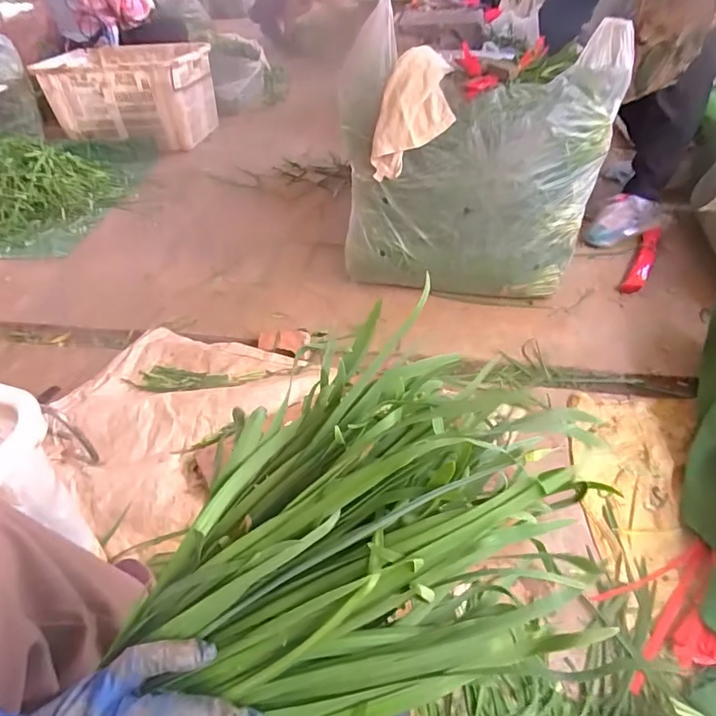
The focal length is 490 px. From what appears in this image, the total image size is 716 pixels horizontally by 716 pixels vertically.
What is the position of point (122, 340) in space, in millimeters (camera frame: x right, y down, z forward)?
(-628, -47, 1309)

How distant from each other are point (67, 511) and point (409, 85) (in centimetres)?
106.1

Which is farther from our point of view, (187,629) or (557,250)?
(557,250)

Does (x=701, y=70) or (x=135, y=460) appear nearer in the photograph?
(x=135, y=460)

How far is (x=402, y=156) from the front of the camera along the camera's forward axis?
3.834 ft

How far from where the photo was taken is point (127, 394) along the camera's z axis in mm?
1083

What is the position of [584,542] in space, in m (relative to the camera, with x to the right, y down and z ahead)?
(0.381, 0.310, 0.822)

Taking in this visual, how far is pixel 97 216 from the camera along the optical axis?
6.155 feet

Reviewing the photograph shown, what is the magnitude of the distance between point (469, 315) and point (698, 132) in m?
1.077

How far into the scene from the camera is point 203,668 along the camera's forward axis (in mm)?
271

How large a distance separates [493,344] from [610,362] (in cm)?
26.7

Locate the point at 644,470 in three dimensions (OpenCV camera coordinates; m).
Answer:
(0.537, 0.210, 0.917)

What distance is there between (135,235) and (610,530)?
1625 millimetres

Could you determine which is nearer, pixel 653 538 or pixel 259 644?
pixel 259 644

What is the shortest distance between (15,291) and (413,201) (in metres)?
1.300

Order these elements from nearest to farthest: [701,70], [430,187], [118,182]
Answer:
[430,187] → [701,70] → [118,182]

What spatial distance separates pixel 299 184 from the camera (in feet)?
6.733

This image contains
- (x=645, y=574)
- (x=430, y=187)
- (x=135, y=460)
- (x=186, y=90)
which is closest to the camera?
(x=645, y=574)

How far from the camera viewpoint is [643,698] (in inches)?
25.20

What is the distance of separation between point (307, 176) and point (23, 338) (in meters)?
1.268

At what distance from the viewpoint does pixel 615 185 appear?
6.367 feet

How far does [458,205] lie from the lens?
1.208 metres

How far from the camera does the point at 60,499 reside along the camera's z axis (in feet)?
2.160
